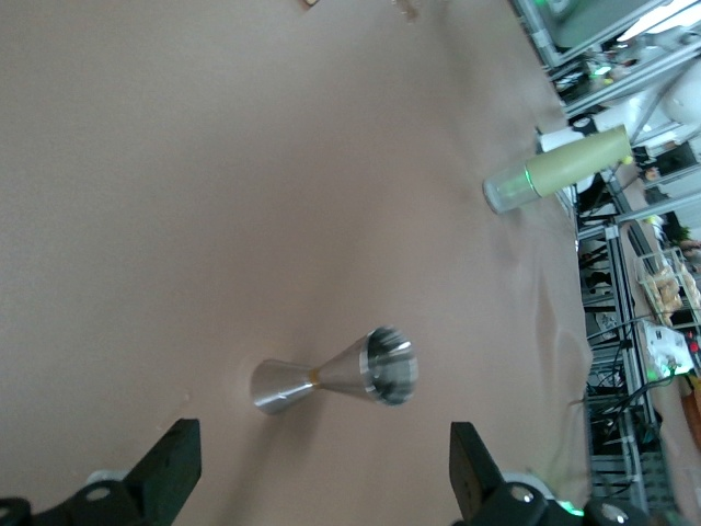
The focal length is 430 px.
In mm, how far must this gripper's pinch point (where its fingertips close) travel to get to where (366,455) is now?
233

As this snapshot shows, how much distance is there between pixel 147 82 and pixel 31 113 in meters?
0.089

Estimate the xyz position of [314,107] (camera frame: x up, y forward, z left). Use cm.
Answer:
(17.5, 46.5, 4.3)

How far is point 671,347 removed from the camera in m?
1.511

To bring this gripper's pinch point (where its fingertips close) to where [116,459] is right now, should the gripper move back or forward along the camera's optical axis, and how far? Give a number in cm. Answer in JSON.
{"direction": "forward", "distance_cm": 6.9}

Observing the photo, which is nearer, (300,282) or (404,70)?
(300,282)

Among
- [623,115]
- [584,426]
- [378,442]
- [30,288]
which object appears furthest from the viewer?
[623,115]

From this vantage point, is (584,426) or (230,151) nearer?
(230,151)

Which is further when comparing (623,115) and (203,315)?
(623,115)

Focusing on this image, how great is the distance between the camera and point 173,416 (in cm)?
26.2

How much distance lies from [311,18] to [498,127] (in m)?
0.589

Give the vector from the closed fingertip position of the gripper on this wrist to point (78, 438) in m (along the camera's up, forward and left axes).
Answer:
(-0.029, 0.059, 0.136)

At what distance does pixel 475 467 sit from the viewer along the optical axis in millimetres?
117

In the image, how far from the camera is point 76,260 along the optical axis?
0.248m

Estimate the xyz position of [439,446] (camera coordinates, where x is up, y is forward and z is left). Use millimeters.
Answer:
(-192, 454, -92)

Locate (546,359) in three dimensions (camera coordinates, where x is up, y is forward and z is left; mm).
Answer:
(-165, 756, -343)

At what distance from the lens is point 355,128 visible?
0.513 m

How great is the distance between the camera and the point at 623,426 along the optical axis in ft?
4.439

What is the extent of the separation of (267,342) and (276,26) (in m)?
0.344

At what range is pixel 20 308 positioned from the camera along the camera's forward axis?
0.221 m

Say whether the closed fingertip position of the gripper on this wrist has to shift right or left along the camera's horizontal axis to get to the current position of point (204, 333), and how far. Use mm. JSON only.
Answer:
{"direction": "left", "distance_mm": 94}

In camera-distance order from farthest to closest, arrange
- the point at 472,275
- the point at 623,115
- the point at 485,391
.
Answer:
the point at 623,115 > the point at 472,275 > the point at 485,391

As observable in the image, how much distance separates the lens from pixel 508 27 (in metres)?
1.389

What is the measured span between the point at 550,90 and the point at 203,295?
1732mm

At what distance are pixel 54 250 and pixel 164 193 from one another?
0.084 m

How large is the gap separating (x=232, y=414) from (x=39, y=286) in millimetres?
141

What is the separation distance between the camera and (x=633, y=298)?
1657 millimetres
